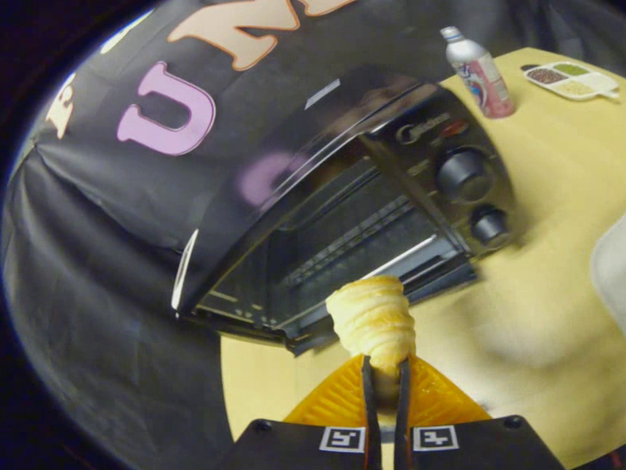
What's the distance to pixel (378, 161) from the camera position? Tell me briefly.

Maybe 139mm.

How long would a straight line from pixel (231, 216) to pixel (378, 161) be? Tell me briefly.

155mm

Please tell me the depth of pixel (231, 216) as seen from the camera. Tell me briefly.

I'd estimate 241mm.

